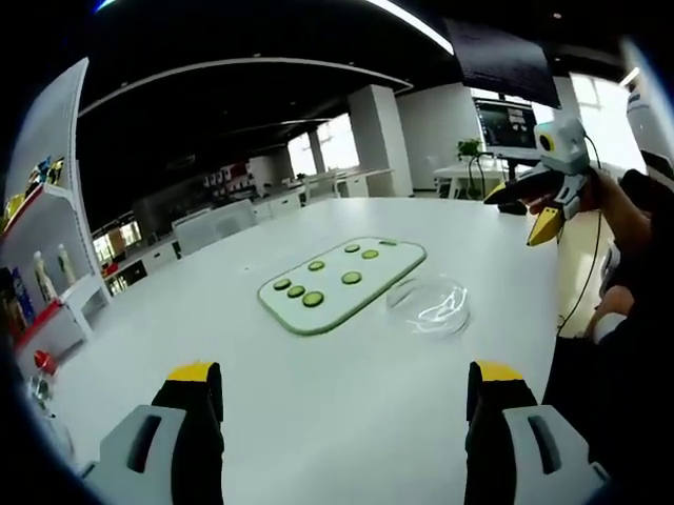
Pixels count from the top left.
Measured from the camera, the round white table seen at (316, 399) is seventeen centimetres away.
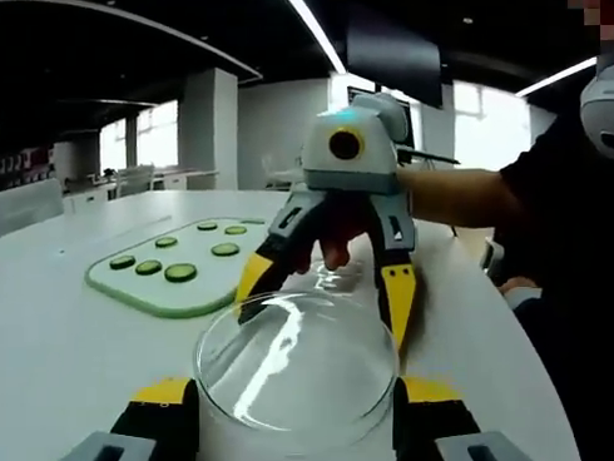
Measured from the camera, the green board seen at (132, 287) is twenty centimetres away.
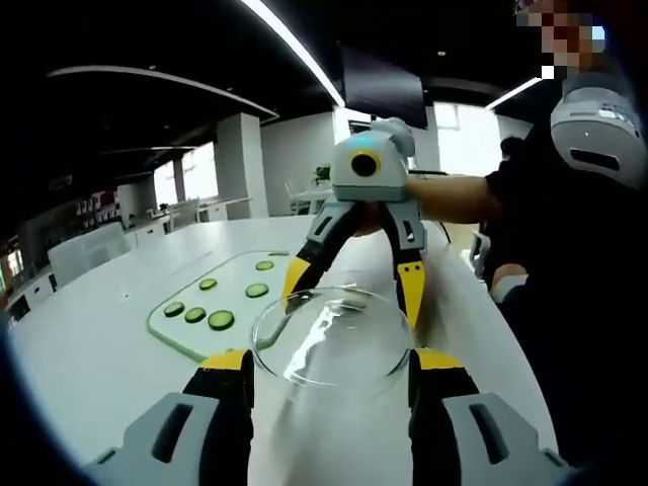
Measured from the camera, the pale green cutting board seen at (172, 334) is eighteen centimetres away.
